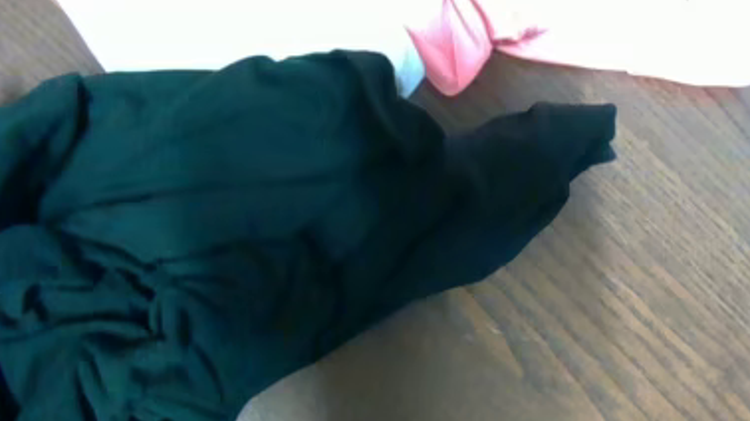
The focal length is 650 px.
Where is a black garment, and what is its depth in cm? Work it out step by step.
Position in the image: (139, 235)
Endpoints: (46, 81), (247, 398)
Apparent size = sqrt((247 - 46)**2 + (398 - 81)**2) = 375 px
True size ~ 12.2 cm
Distance = focal length * true size / apparent size = 650 * 12.2 / 375 = 21.1 cm
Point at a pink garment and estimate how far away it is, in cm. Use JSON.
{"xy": [669, 14], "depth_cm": 33.5}
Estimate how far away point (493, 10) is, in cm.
28.3
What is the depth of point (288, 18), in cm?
26.6
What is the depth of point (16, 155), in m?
0.186
